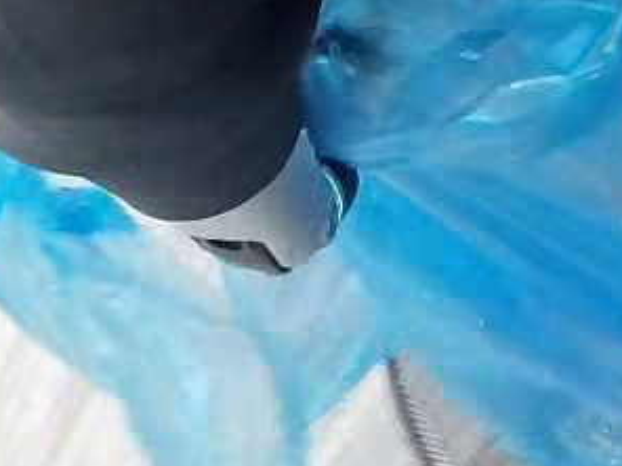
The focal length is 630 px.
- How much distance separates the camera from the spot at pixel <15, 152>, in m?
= 0.085
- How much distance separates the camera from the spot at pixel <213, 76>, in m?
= 0.074
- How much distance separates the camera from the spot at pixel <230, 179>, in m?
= 0.093
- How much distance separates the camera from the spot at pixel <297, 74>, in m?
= 0.088
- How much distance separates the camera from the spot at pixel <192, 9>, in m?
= 0.064
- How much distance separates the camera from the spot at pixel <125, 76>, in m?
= 0.070
